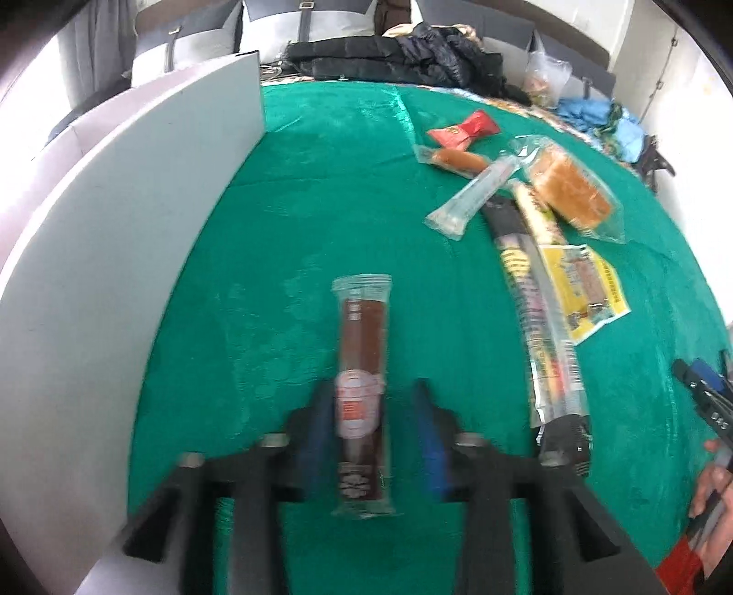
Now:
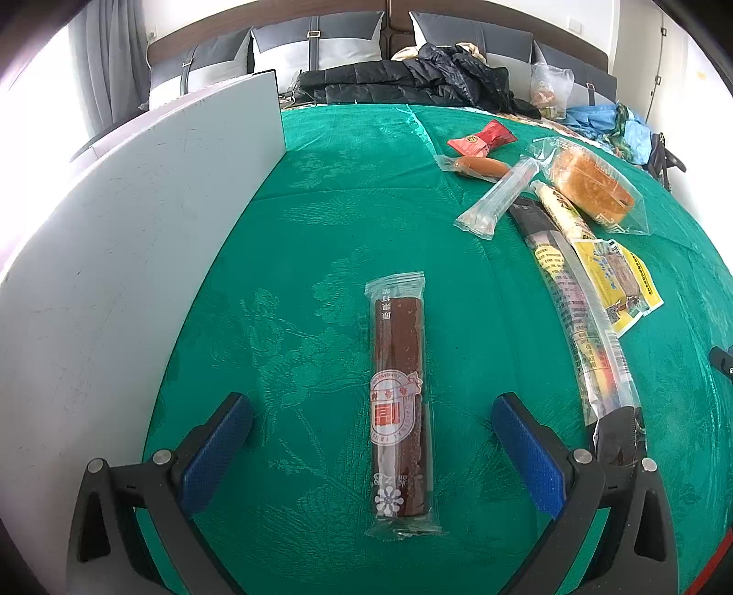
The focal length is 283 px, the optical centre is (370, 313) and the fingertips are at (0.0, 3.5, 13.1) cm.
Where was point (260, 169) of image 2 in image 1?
[237, 154]
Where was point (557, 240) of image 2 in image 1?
[526, 245]
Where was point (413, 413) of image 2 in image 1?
[377, 410]
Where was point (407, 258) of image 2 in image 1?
[376, 255]
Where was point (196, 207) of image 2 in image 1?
[174, 199]
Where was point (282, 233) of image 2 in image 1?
[257, 224]
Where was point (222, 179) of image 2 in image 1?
[200, 168]
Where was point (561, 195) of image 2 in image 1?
[537, 196]
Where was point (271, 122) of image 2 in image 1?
[250, 106]
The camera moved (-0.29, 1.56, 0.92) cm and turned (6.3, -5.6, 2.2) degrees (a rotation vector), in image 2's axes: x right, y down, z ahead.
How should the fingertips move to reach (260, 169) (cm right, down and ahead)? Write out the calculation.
Match in image 1: (237, 154)
Lens distortion: too large to triangulate
Depth by eye ≈ 21.5 cm
Right of the camera ≈ -9.8 cm
Down from the camera ≈ -12.9 cm
Offset = (right, down, depth) − fingertips = (-9.8, -12.9, 21.5) − (0.0, 3.5, 13.1) = (-9.8, -16.4, 8.4) cm
Between the fingers? no
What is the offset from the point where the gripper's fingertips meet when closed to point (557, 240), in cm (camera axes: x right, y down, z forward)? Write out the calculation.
Match in image 1: (526, 245)
Lens distortion: too large to triangulate
Depth by eye ≈ 15.9 cm
Right of the camera ≈ 13.0 cm
Down from the camera ≈ -5.0 cm
Offset = (right, down, depth) − fingertips = (13.0, -5.0, 15.9) − (0.0, 3.5, 13.1) = (13.0, -8.5, 2.8) cm
Between the fingers? no
